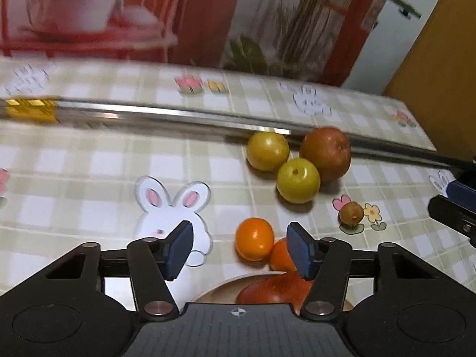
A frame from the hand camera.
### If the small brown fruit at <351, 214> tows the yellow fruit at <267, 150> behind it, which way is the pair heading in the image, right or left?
right

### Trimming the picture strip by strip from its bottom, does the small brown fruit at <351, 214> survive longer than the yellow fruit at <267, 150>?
no

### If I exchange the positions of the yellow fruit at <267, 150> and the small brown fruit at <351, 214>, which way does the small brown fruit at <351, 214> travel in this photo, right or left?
left

